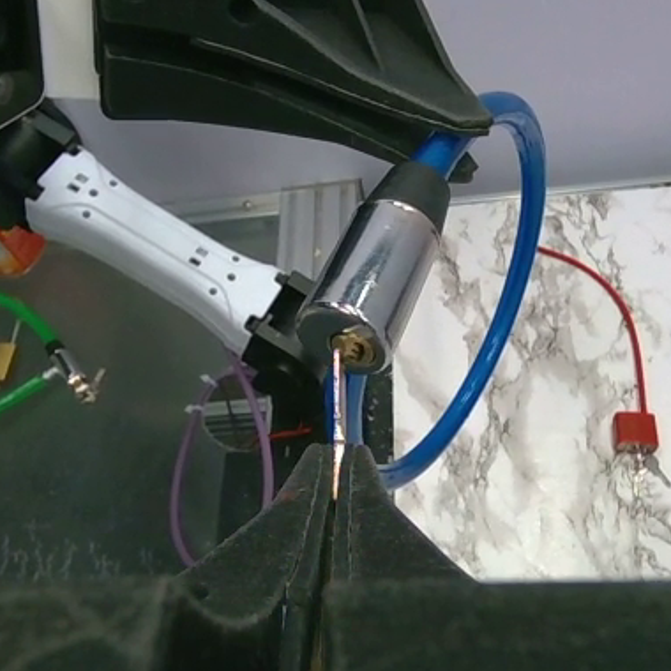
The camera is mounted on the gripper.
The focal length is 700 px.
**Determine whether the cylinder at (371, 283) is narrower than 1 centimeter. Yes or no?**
no

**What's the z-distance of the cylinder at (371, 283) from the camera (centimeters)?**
Relative to the camera, the cylinder at (371, 283) sits at a depth of 16.0 centimeters.

